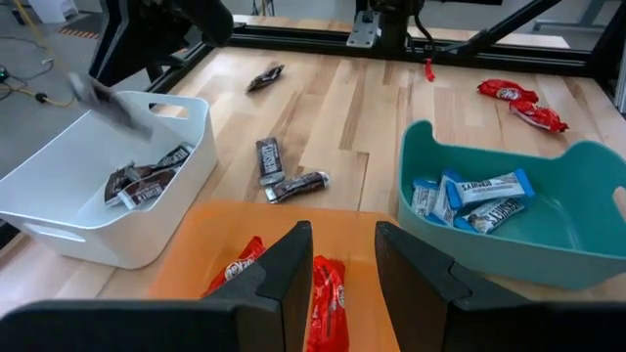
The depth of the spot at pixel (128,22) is 25 cm.
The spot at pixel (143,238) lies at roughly 29 cm from the camera.
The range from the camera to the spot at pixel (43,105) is 213 cm.
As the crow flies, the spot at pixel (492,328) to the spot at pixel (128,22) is 31 cm.
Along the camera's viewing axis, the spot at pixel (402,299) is 8 cm out.
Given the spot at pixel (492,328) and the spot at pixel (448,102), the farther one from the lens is the spot at pixel (448,102).
